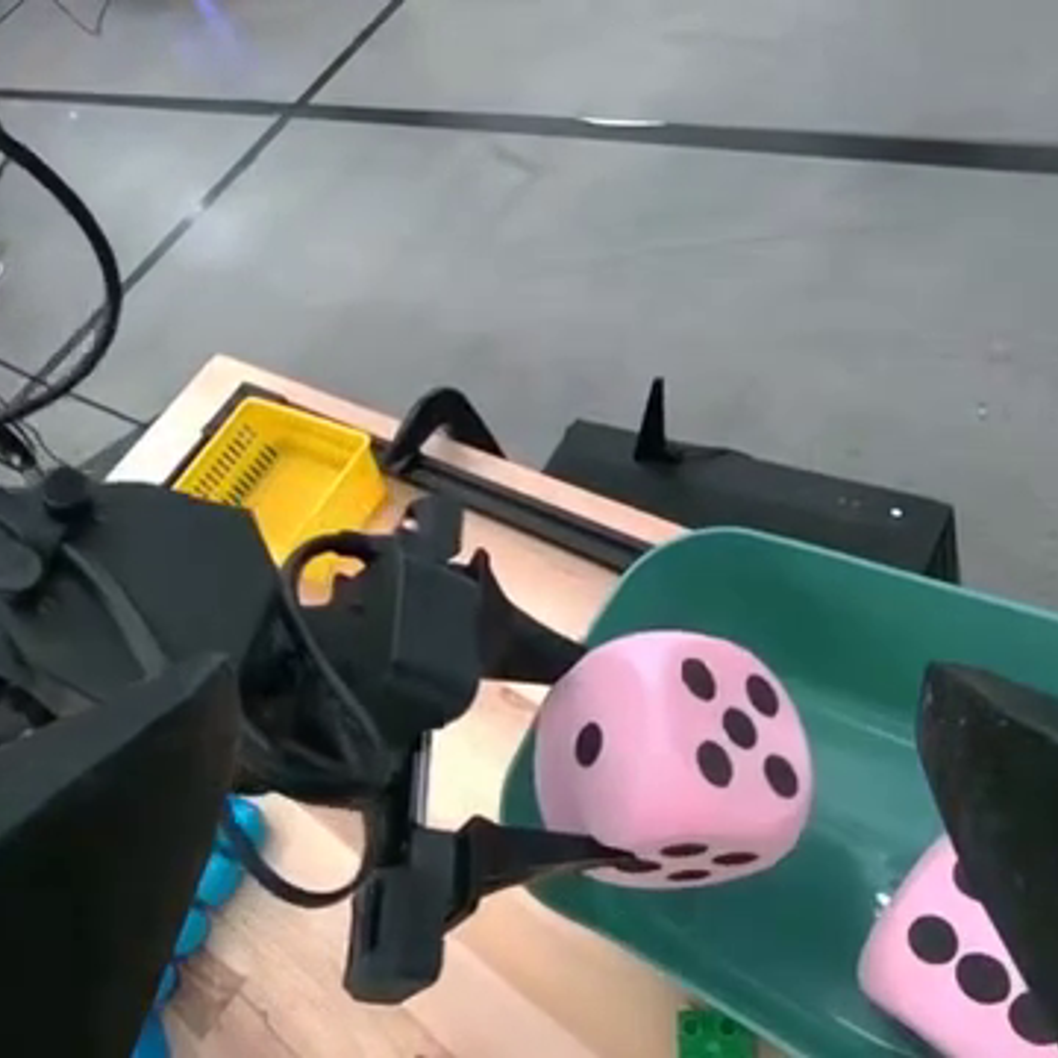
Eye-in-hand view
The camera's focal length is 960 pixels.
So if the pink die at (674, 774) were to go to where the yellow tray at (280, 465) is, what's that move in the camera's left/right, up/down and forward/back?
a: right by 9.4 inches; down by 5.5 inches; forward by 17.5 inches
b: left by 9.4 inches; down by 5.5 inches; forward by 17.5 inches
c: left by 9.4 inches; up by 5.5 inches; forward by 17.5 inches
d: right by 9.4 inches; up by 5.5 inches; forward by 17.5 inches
c
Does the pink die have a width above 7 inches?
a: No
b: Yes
a
